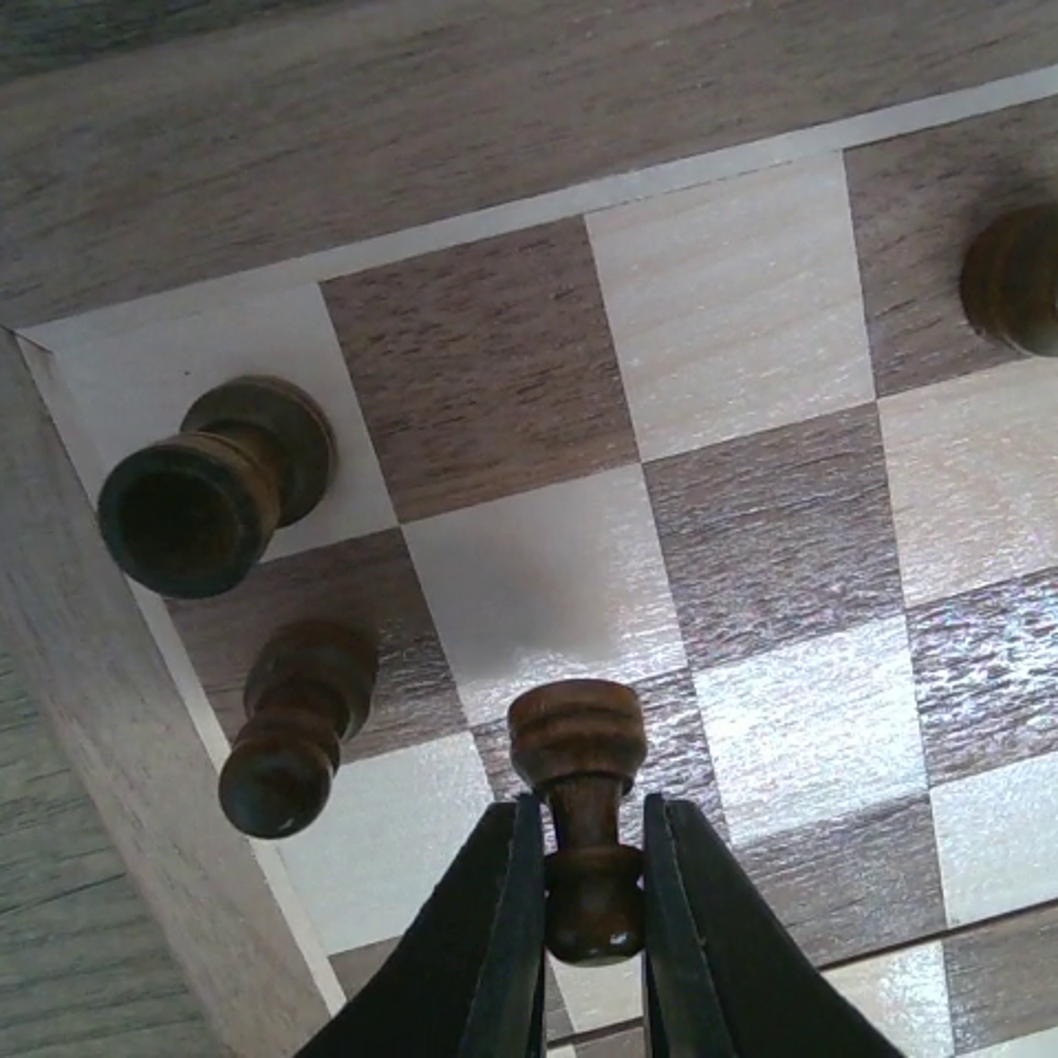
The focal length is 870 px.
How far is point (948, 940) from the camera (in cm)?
13.8
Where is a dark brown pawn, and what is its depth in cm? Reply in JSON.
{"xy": [587, 821], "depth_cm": 8.9}
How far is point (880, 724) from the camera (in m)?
0.123
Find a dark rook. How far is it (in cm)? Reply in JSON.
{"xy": [210, 490], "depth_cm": 7.2}
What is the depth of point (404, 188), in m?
0.094
